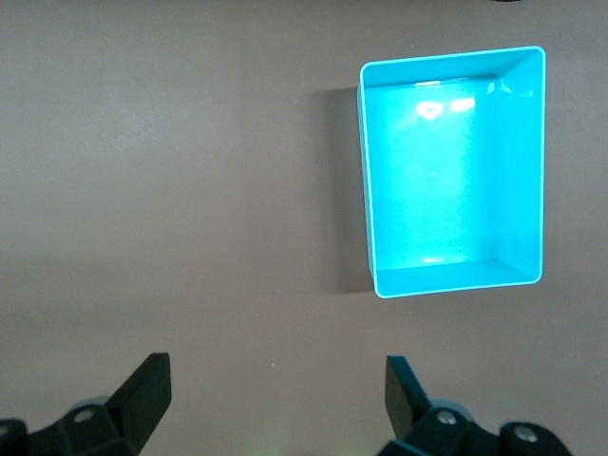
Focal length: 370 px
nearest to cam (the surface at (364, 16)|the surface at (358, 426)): The surface at (364, 16)
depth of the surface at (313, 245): 24 inches
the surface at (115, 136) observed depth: 23 inches
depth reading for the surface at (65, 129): 23 inches
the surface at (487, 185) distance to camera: 24 inches
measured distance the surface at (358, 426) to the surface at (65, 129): 28 inches
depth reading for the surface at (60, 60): 22 inches
